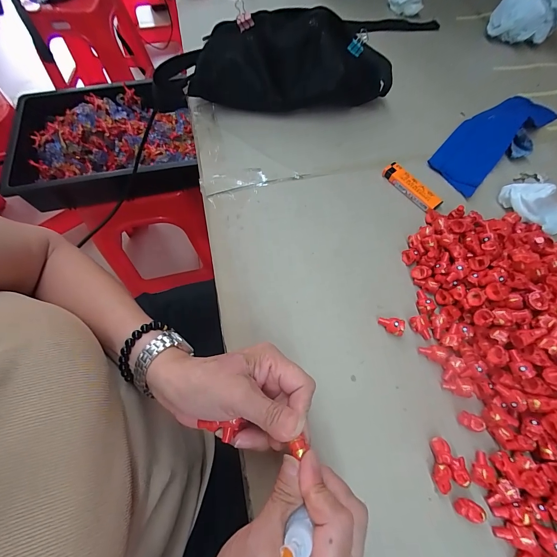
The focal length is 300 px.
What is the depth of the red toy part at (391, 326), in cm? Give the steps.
Edges: (377, 320), (405, 329)
Physical size: about 3.0 cm
Apparent size = sqrt((405 - 377)^2 + (329 - 320)^2) = 29 px
Depth = focal length * physical size / apparent size = 300 * 3.0 / 29 = 31.0 cm
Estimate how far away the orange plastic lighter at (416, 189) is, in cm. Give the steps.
Edges: (386, 166), (436, 208)
Physical size: about 8.2 cm
Apparent size = sqrt((436 - 386)^2 + (208 - 166)^2) = 65 px
Depth = focal length * physical size / apparent size = 300 * 8.2 / 65 = 37.8 cm
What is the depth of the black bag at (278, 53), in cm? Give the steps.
Edges: (154, 107), (438, 24)
Physical size: about 41.0 cm
Apparent size = sqrt((438 - 154)^2 + (107 - 24)^2) = 296 px
Depth = focal length * physical size / apparent size = 300 * 41.0 / 296 = 41.6 cm
